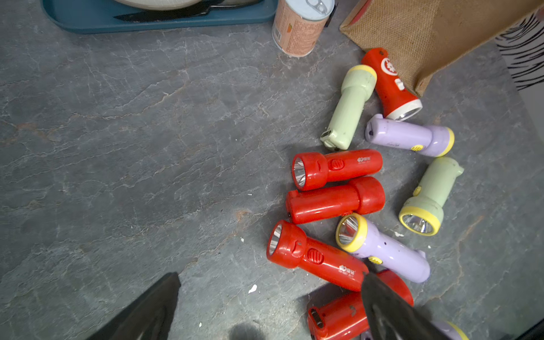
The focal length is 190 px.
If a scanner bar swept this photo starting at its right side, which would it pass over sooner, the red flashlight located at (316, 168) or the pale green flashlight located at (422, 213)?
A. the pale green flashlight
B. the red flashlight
A. the pale green flashlight
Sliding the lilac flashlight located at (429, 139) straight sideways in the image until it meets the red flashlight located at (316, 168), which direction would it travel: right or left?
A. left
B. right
A. left
